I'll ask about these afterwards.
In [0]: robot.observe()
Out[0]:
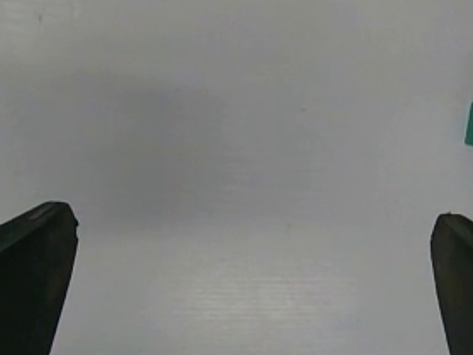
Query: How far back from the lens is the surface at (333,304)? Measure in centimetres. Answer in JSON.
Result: {"answer_cm": 43.4}
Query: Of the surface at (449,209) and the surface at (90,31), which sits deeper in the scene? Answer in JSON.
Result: {"answer": "surface at (449,209)"}
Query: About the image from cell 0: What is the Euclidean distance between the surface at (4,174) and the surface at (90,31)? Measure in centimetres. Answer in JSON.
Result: {"answer_cm": 8.3}
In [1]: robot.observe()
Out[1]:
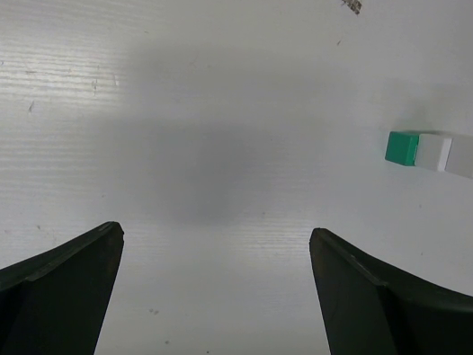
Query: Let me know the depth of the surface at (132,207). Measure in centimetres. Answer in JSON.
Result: {"answer_cm": 30.5}
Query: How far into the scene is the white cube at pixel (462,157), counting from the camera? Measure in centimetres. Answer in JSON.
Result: {"answer_cm": 29.9}
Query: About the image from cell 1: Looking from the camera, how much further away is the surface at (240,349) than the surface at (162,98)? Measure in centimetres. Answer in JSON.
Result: {"answer_cm": 8.4}
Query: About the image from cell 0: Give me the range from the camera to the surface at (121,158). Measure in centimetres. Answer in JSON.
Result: {"answer_cm": 35.9}
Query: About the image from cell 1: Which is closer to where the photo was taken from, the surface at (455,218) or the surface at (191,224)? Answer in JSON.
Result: {"answer": "surface at (191,224)"}
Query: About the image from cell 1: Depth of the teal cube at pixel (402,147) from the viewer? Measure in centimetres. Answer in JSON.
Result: {"answer_cm": 34.4}
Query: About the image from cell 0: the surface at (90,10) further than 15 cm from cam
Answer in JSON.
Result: {"answer": true}
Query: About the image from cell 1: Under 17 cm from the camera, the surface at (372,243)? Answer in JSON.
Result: {"answer": false}
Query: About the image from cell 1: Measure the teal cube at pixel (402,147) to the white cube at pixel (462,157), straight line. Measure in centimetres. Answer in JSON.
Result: {"answer_cm": 5.5}
